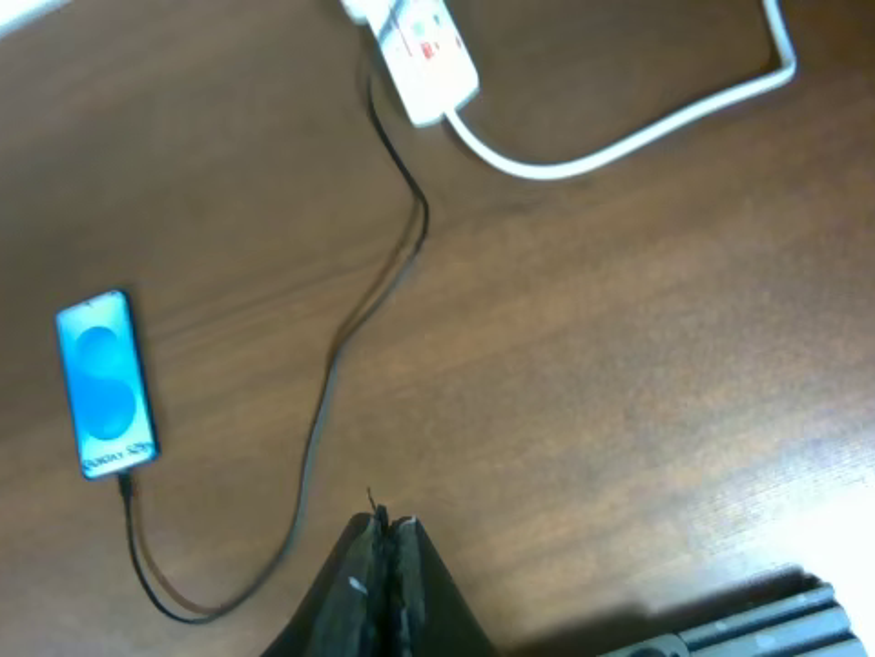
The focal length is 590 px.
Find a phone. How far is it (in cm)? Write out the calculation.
Position in the image: (117, 446)
Opposite edges: (87, 299), (122, 469)
Size in the image = √((122 − 87)² + (469 − 299)²) = 174 px
Physical size ≈ 15.8 cm
Depth = focal length × physical size ÷ size in the image = 590 × 15.8 ÷ 174 = 53.6 cm
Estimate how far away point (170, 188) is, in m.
0.554
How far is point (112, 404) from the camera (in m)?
0.518
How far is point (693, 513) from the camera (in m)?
0.419
